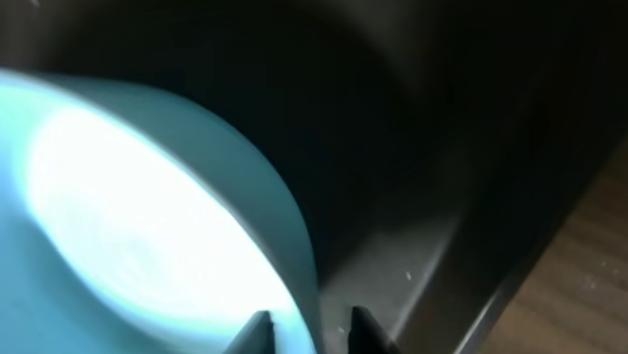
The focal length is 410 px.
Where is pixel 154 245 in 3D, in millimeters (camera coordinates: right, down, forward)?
(-49, 21, 125)

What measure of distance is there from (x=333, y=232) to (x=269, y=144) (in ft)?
0.097

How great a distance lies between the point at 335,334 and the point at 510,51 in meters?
0.091

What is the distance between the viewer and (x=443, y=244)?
0.109 metres

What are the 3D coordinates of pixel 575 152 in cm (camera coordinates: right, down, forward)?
(6.0, -0.6, 9.7)

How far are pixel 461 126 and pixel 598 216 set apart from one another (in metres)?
0.041

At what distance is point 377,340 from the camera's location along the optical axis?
75mm

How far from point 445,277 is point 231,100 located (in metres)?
0.074

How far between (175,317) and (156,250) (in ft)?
0.088

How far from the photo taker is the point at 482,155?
0.100 metres

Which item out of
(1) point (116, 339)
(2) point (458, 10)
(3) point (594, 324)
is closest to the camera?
(2) point (458, 10)

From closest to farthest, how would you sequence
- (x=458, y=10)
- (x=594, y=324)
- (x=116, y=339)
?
(x=458, y=10)
(x=594, y=324)
(x=116, y=339)

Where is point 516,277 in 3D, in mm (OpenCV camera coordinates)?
(54, 27, 110)

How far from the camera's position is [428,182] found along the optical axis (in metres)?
0.104

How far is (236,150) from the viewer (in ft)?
0.331

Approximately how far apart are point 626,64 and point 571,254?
0.047 metres

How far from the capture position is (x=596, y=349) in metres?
0.115

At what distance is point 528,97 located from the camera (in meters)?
0.094

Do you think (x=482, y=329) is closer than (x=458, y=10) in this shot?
No

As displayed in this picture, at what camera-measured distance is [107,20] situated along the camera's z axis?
10.1cm

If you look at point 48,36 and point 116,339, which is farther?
point 116,339

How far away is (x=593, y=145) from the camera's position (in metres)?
0.095
